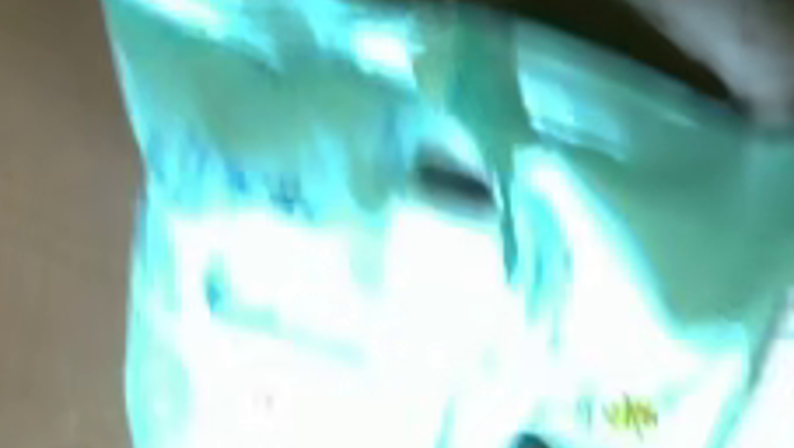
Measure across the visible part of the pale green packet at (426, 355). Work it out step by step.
True size ≈ 7.2 cm
Edges: (131, 355), (757, 355)
Apparent size = 757 - 131 = 626 px
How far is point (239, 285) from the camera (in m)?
0.128
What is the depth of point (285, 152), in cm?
12.1
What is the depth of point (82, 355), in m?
0.190
